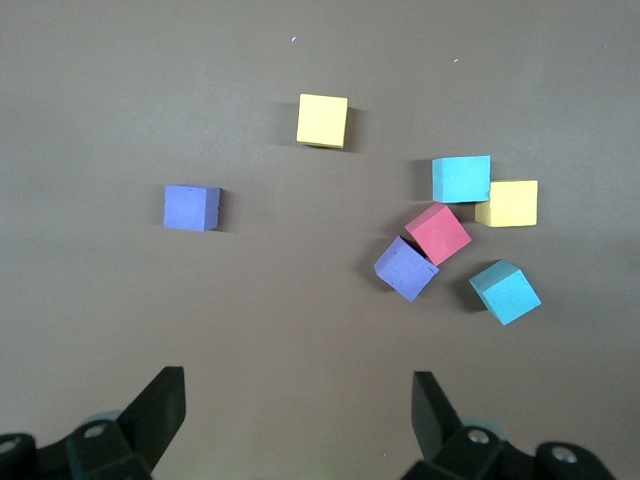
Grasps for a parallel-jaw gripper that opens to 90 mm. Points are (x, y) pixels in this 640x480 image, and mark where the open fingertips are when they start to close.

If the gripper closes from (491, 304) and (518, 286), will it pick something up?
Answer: No

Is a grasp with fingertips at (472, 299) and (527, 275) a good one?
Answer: Yes

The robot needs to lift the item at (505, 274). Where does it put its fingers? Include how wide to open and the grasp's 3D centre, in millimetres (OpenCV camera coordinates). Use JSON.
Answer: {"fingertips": [[477, 306], [527, 277]], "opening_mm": 81, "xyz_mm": [257, 69, 553]}

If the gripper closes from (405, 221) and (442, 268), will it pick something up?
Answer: Yes

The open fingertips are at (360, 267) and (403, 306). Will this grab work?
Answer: No

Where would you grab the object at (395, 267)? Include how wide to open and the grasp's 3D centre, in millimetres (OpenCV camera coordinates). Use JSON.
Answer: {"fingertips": [[397, 228], [442, 268]], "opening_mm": 87, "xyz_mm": [138, 6, 553]}

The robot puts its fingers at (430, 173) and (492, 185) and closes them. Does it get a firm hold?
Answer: No

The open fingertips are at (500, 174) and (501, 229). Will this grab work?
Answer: Yes

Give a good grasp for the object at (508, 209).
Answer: [[471, 208], [475, 148]]

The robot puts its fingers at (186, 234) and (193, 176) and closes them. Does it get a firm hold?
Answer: Yes

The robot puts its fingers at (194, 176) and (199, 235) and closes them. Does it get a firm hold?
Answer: Yes

